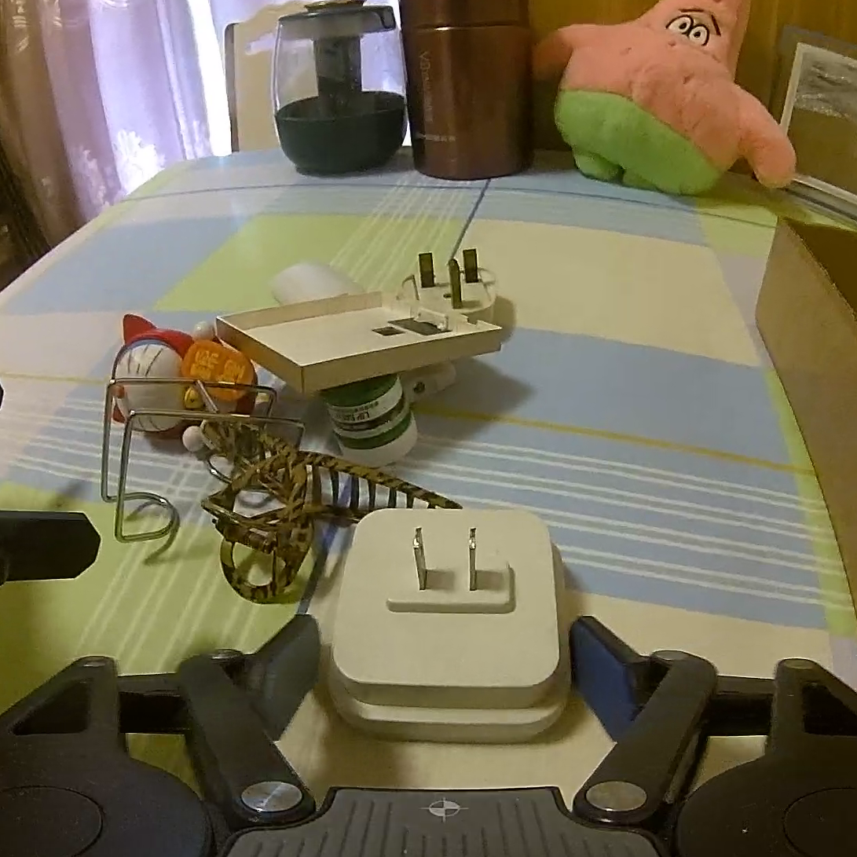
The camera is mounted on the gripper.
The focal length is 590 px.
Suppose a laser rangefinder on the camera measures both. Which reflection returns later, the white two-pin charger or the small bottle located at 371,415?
the small bottle
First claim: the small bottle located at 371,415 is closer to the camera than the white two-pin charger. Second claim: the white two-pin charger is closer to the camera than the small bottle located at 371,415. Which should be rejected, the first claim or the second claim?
the first claim
